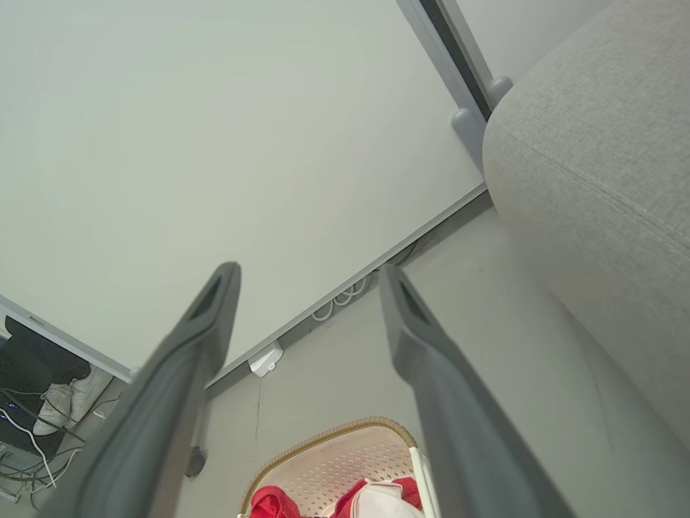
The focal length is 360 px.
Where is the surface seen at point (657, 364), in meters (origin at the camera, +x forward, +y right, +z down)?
(0.247, 0.211, 0.071)

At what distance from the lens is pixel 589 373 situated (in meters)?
0.490

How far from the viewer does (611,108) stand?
26.7 centimetres

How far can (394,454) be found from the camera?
0.485 m

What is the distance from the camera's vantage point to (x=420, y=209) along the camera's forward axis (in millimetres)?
751

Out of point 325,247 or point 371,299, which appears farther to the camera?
point 371,299

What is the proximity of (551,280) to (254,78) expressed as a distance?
51.4 cm

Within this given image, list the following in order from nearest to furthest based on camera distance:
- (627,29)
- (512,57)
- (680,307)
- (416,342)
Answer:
(416,342)
(680,307)
(627,29)
(512,57)

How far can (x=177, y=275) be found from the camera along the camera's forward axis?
72.6cm

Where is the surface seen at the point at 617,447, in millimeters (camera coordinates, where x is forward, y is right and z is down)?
(421, 316, 218)

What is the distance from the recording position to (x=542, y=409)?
1.620 feet

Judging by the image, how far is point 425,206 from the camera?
2.461ft

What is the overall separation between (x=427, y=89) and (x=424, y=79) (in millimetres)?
18

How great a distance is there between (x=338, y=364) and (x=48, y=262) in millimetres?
645

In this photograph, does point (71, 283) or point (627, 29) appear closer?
point (627, 29)

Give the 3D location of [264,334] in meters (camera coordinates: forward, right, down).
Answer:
(0.864, -0.203, 0.188)

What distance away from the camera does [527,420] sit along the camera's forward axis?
0.496m

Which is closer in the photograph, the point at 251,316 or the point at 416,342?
the point at 416,342

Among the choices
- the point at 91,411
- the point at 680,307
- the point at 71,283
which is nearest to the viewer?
the point at 680,307

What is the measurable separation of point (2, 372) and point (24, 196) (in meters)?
1.438

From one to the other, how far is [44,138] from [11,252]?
26.9 cm

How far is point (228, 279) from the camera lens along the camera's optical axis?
0.095 metres

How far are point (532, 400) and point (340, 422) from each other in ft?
1.113
